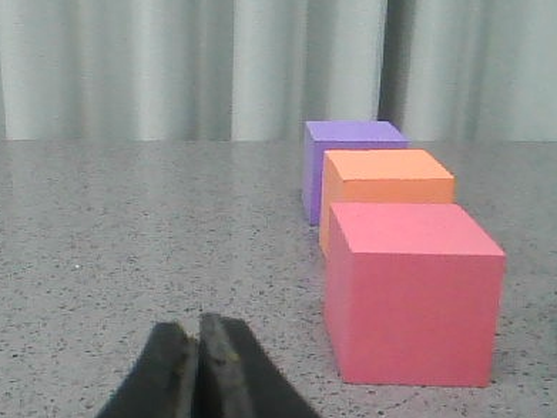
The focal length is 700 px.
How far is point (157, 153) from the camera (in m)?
0.655
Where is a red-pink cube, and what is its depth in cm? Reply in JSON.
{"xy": [415, 271], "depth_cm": 27.5}
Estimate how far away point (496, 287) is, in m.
0.275
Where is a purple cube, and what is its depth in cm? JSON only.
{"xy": [324, 133], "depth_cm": 47.4}
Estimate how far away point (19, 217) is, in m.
0.492
